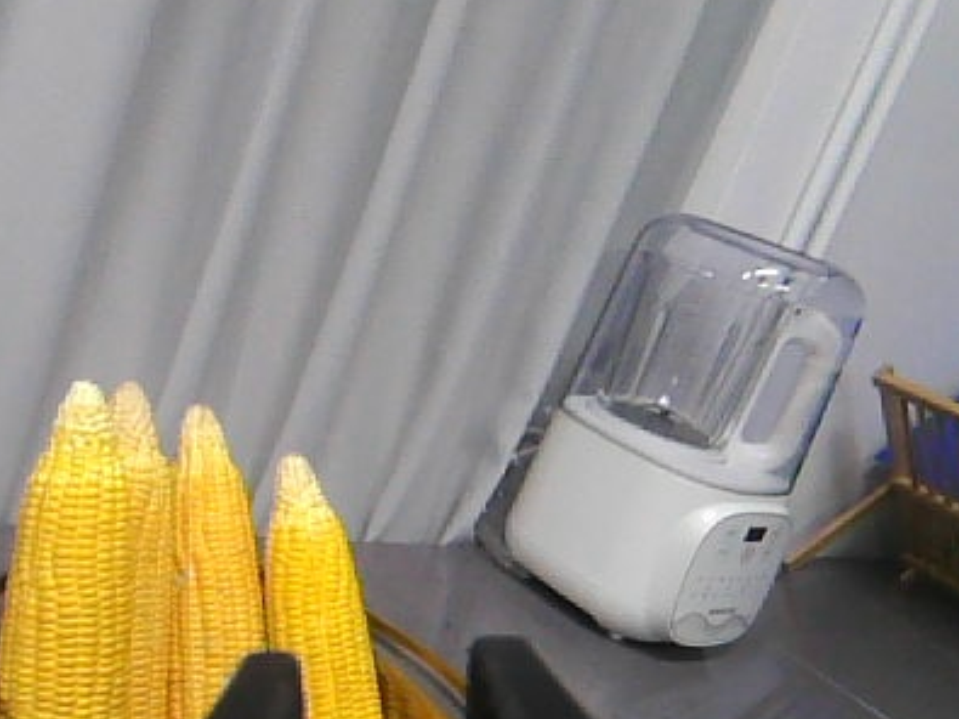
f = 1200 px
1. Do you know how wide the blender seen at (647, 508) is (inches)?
8.5
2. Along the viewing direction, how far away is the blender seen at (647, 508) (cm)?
102.5
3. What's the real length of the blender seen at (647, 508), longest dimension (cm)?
36.6
